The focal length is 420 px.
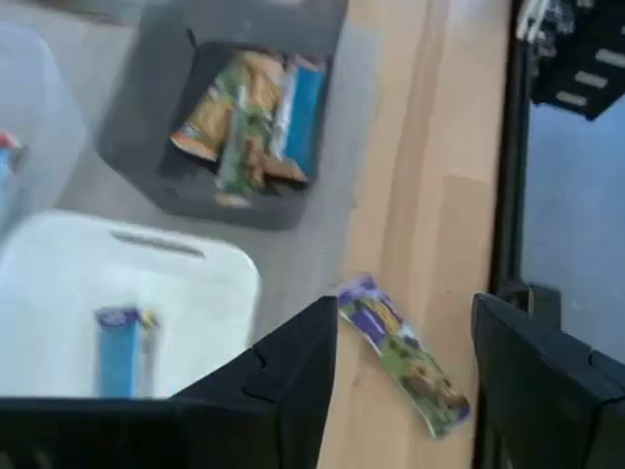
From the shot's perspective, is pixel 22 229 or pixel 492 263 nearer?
pixel 22 229

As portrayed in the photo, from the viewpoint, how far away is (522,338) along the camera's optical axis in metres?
0.073

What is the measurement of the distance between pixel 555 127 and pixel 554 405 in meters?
1.560

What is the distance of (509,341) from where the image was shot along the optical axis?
0.077m

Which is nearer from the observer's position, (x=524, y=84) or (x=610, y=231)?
(x=524, y=84)

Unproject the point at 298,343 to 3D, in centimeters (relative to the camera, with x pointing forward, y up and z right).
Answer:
(7.7, -2.0, -0.2)

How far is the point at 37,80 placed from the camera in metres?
0.367

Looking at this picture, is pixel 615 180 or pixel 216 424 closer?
pixel 216 424

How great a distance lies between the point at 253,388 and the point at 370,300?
267 millimetres

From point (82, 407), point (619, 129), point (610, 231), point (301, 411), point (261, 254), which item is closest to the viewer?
point (82, 407)

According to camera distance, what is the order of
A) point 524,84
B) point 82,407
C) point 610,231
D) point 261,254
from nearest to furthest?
point 82,407 < point 261,254 < point 524,84 < point 610,231

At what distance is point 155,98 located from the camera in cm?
38.1

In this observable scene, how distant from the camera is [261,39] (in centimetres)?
39.6

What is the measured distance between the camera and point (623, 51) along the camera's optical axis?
0.510 m

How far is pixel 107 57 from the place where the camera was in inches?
15.49

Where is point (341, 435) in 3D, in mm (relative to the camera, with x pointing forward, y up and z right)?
(299, -144, 21)

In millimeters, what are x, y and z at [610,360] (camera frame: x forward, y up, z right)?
(63, -20, 48)

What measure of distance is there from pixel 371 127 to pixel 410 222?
0.099 metres

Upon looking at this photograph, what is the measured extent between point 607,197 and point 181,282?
4.686ft

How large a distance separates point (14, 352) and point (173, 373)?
92 mm

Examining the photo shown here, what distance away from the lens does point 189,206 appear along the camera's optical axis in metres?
0.344

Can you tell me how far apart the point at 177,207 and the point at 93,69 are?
155 mm

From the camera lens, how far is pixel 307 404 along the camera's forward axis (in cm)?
7.6
